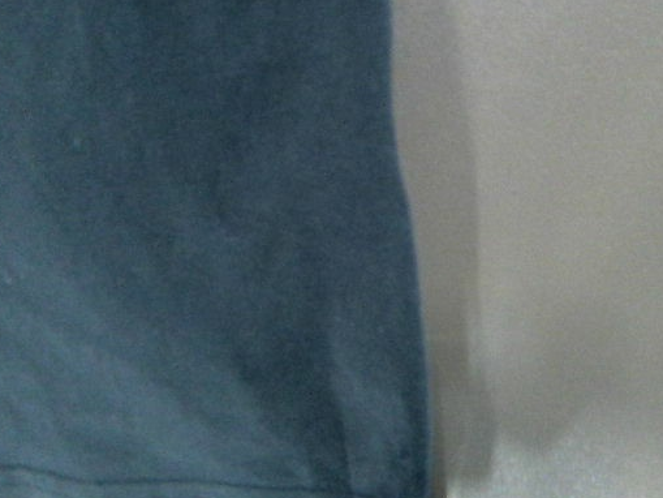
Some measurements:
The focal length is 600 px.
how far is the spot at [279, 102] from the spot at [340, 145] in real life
1.6 centimeters

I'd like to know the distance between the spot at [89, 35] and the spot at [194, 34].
Looks like 2.5 centimeters.

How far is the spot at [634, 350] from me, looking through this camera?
Close to 12.7 centimeters.

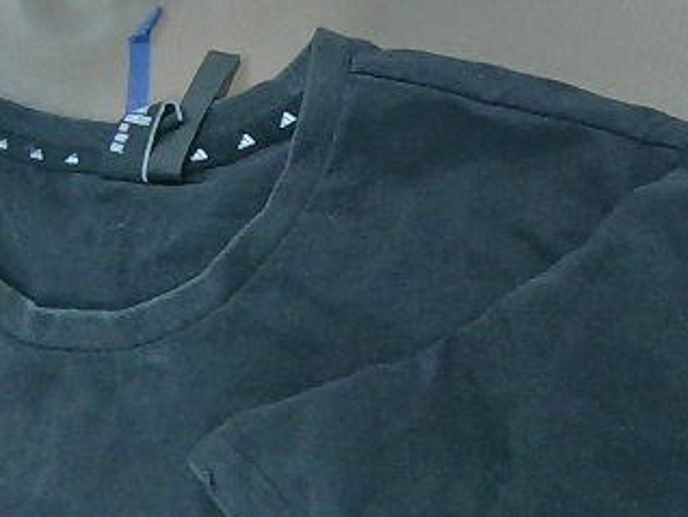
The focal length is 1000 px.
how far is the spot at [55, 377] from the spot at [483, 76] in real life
19.8 centimeters

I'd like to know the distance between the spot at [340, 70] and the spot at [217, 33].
Looks like 6.9 centimeters.

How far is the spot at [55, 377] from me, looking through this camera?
Close to 39.0 centimeters.

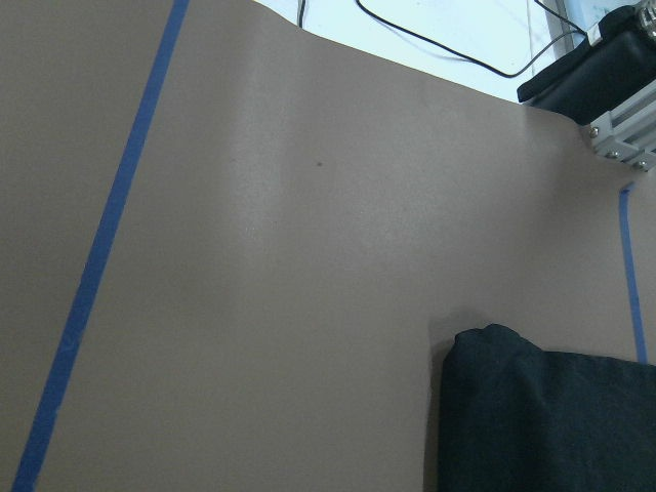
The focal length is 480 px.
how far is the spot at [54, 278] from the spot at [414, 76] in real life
30.7 centimeters

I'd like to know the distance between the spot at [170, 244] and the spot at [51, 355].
Looks like 8.6 centimeters.

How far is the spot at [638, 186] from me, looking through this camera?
Close to 43.9 centimeters.

